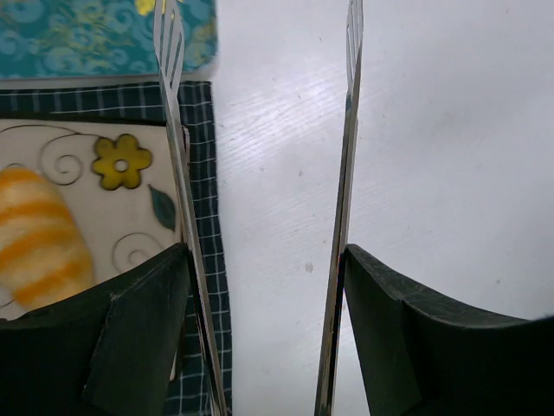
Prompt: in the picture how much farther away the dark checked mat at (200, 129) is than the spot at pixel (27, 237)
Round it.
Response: ~5 cm.

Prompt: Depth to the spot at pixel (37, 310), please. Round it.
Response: ~7 cm.

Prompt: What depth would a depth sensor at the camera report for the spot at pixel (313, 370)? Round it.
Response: ~29 cm.

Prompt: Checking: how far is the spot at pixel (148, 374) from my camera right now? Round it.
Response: ~10 cm.

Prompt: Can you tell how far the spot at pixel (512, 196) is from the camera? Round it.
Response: ~32 cm.

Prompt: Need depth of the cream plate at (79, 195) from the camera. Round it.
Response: ~27 cm.

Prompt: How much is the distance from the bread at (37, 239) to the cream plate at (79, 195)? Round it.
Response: ~5 cm.

